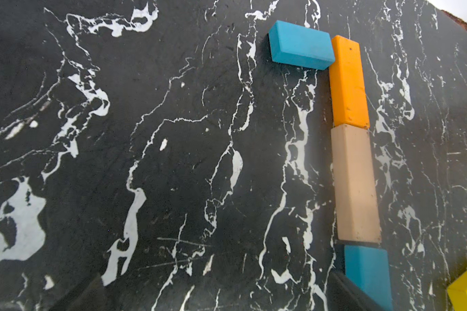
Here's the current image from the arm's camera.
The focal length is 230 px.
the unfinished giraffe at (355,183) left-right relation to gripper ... right
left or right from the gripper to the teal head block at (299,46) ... right
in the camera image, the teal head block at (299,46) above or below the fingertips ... above
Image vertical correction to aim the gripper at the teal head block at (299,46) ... up
